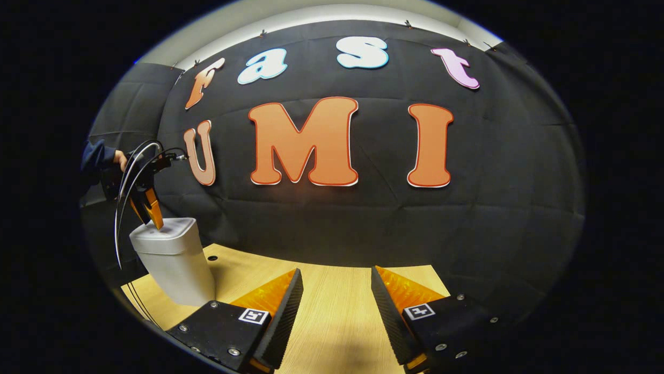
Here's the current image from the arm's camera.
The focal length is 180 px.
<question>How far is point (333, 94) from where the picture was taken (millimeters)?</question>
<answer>437 mm.</answer>
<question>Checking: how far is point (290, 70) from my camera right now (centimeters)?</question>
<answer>45.8 cm.</answer>
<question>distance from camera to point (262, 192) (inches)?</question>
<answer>20.5 in.</answer>
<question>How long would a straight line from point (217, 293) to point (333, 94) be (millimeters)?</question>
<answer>763 mm.</answer>
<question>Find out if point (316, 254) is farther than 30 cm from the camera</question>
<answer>Yes.</answer>
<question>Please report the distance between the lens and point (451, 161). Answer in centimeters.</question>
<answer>41.4 cm.</answer>
